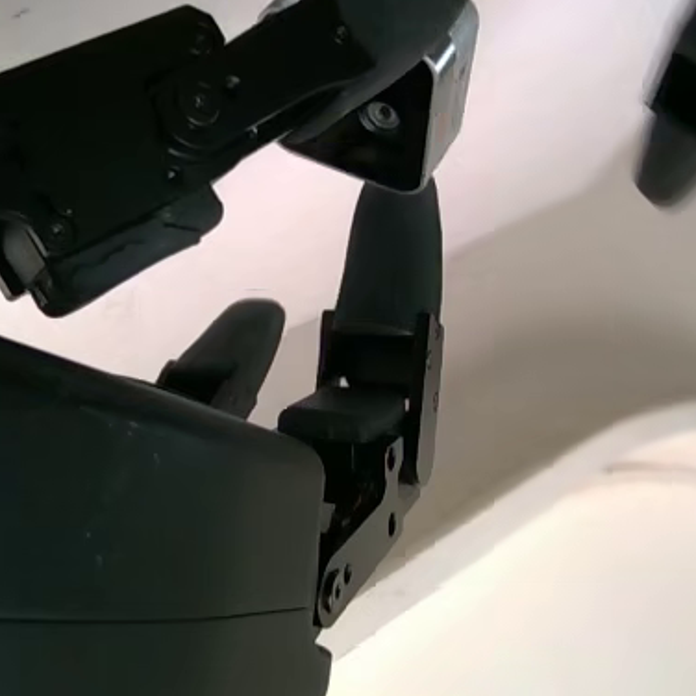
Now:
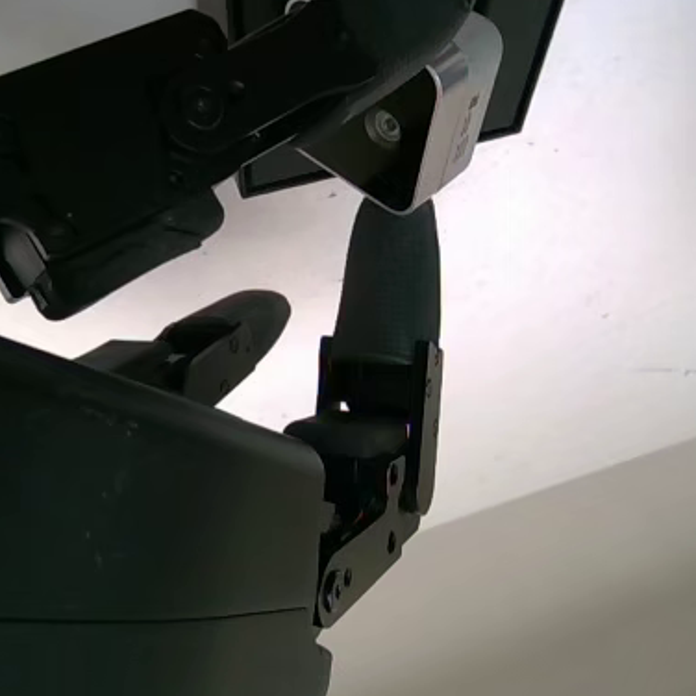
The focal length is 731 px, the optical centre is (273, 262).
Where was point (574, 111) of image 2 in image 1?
out of view
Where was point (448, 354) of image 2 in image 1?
hidden
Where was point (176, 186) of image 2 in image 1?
on the gripper
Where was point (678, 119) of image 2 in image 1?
out of view
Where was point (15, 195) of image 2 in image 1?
on the gripper
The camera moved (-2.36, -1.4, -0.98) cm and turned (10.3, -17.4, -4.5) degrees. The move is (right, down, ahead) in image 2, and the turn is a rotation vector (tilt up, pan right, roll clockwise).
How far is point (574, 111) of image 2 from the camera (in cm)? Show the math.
Same point in image 1: out of view, so can't triangulate
Depth by eye: about 27.6 cm
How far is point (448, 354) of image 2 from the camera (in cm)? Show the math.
Same point in image 1: hidden, so can't triangulate
Depth by eye: about 40.3 cm
